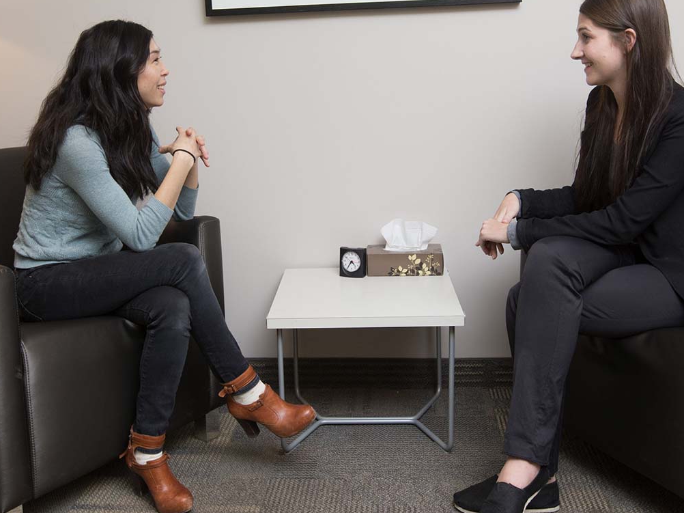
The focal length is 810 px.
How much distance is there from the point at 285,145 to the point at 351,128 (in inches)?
8.3

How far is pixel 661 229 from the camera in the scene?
1.74 meters

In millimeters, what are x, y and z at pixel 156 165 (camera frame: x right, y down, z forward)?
(-492, -241, 2175)

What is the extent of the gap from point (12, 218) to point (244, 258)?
702mm

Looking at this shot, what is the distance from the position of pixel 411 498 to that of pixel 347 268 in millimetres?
745

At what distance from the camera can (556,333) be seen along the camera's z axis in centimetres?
164

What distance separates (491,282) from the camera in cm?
255

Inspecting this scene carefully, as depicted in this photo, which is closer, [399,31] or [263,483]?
[263,483]

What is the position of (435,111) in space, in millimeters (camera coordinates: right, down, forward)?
(283, -441, 2455)

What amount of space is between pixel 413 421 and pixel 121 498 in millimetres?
811

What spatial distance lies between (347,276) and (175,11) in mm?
953

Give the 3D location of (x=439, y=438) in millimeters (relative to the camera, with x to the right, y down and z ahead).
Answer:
(266, 497, 2215)

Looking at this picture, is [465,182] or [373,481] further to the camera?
[465,182]

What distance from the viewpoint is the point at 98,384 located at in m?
1.80

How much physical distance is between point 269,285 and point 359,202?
0.39 meters

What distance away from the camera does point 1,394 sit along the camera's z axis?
162 cm

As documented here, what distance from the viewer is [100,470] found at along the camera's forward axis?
2076 mm

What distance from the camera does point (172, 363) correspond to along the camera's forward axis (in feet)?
6.06

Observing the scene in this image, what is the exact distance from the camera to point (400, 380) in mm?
2622

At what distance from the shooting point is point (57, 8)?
2.51 metres

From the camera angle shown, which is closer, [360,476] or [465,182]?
[360,476]
